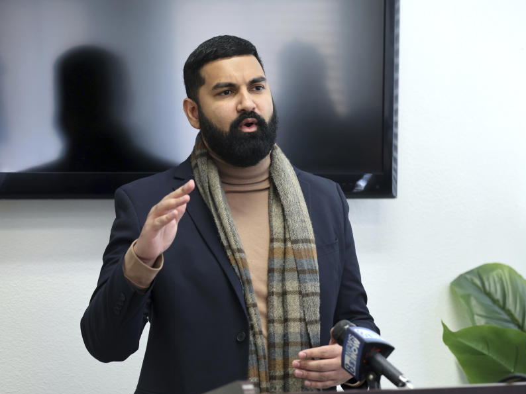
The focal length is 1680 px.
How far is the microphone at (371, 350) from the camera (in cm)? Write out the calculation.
Edge pixels: (333, 327), (411, 387)
Real size across the view ~ 14.3 cm
Size in the image = sqrt((411 - 333)**2 + (387 - 327)**2) = 98 px
Depth = focal length * real size / size in the image = 1680 * 14.3 / 98 = 245.1 cm
